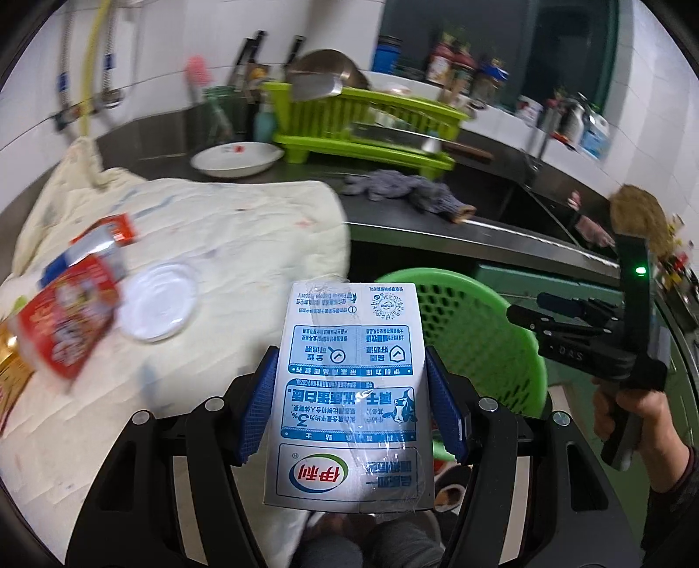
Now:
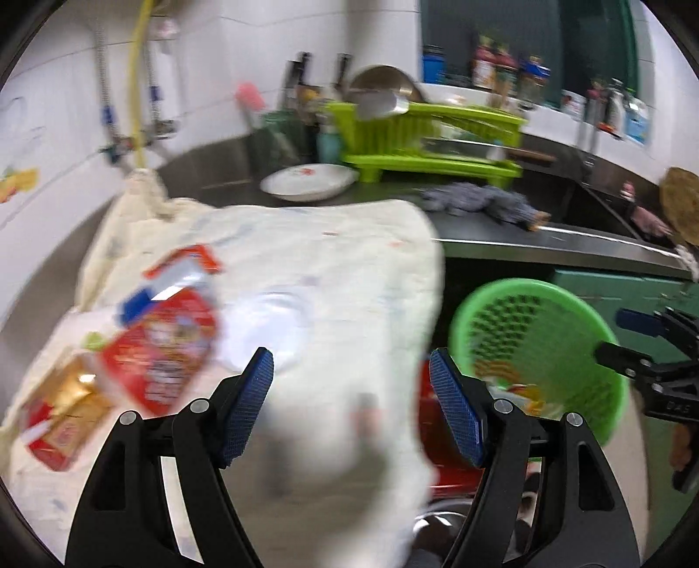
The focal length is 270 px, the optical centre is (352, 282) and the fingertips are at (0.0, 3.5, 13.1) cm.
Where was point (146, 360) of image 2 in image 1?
[53, 321]
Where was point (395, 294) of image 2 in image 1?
[292, 272]
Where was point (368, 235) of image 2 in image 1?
[277, 213]
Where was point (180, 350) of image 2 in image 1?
[81, 312]
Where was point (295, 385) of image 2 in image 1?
[177, 352]
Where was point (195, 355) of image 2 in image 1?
[98, 320]
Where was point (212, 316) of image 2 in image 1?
[115, 283]
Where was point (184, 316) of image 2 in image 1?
[87, 281]
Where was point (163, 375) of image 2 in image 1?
[67, 337]
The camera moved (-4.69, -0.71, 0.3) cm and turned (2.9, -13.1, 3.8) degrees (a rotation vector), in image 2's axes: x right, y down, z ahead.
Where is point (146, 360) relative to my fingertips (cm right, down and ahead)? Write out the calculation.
In image 1: (53, 321)
Lens distortion: too large to triangulate
Depth by eye ≈ 14.6 cm
Right of the camera ≈ -14.8 cm
Down from the camera ≈ 5.7 cm
From the fingertips = (right, down, depth) - fingertips = (-14.8, 5.7, 14.6) - (0.0, 3.5, 13.1) = (-14.8, 2.2, 1.5) cm
Is that point where the fingertips would close? no
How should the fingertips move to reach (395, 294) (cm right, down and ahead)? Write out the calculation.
In image 1: (292, 272)
Lens distortion: small
Corrected for the turn = (292, 272) rotated by (-2.9, 13.1, -3.8) degrees = (355, 288)
Disparity in x = 355 - 395 = -40 px
Pixels from centre = 355 - 352 = 3 px
Depth = (focal length * move right - pixels from centre * move ahead) / disparity = (270 * (-4.69) - 3 * 0.3) / (-40) = (-1266.3 - 0.9) / (-40) = -1267.2 / (-40) = 31.7 cm
Right of the camera = (x - centre x) * depth / focal length = (395 - 352) * 31.7 / 270 = 5.0 cm
Down from the camera = (y - centre y) * depth / focal length = (294 - 282) * 31.7 / 270 = 1.4 cm
From the fingertips = (right, down, depth) - fingertips = (5.0, 1.4, 31.7) - (0.0, 3.5, 13.1) = (5.0, -2.1, 18.6) cm
Is that point where the fingertips would close? no
